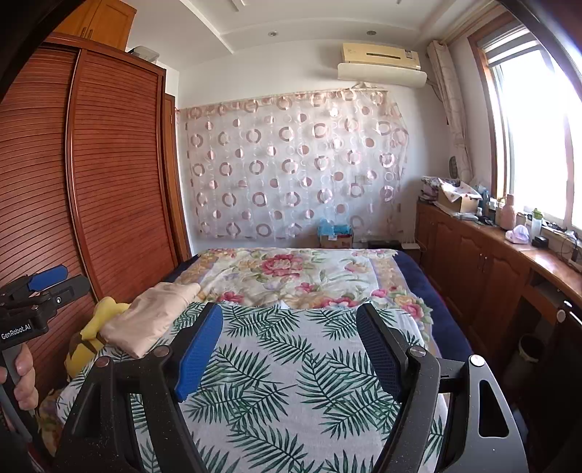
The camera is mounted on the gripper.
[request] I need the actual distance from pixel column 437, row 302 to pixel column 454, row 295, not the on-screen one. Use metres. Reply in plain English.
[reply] The real-world distance between pixel column 437, row 302 and pixel column 454, row 295 is approximately 0.772 metres.
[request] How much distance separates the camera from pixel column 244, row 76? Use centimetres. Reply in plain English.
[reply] From the viewpoint of this photo, pixel column 244, row 76 is 171.0 centimetres away.
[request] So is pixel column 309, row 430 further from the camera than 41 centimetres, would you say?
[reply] no
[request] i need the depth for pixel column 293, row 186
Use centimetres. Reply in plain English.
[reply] Relative to the camera, pixel column 293, row 186 sits at a depth of 202.6 centimetres.
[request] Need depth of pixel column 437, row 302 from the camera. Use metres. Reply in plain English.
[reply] Looking through the camera, pixel column 437, row 302 is about 0.828 metres away.
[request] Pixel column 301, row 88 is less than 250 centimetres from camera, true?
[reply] yes
